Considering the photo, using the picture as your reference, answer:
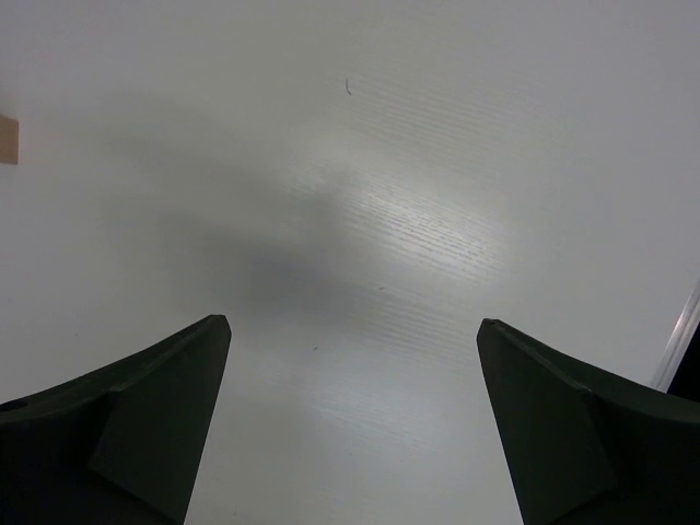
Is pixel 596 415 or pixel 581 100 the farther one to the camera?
pixel 581 100

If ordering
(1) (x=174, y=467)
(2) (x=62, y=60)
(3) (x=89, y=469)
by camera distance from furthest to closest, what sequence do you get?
(2) (x=62, y=60) → (1) (x=174, y=467) → (3) (x=89, y=469)

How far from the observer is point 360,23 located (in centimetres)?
29.3

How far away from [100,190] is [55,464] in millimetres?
285

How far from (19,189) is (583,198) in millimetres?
407

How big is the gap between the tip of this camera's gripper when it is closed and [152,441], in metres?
0.071

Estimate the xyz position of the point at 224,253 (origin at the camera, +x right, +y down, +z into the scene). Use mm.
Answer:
(-97, -11, 312)

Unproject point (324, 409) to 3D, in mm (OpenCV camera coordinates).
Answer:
(-26, 111, 335)

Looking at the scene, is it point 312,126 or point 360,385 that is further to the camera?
point 360,385

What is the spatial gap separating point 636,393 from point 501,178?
25.5 cm

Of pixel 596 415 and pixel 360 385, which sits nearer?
pixel 596 415

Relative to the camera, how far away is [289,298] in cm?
32.0

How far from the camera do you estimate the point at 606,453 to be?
0.074 m

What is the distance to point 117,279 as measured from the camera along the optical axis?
0.310 metres

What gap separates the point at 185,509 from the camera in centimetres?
11.4

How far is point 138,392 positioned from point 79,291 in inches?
10.71

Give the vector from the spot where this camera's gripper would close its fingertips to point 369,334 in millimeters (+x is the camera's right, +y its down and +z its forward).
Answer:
(11, 29, 179)

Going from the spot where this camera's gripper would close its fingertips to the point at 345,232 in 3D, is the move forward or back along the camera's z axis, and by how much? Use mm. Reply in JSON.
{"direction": "forward", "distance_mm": 166}

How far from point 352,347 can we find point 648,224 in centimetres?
24.6

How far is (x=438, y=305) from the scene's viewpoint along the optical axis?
12.91 inches

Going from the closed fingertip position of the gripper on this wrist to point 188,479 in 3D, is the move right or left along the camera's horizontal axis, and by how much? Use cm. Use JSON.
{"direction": "left", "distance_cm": 4.3}

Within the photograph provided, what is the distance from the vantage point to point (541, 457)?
99 millimetres

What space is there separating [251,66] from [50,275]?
207mm

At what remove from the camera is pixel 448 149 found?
1.018 feet

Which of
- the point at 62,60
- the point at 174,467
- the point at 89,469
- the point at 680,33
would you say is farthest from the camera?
the point at 680,33

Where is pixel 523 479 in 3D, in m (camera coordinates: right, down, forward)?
(0.043, 0.055, 0.110)

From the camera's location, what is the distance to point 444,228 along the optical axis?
31.9cm
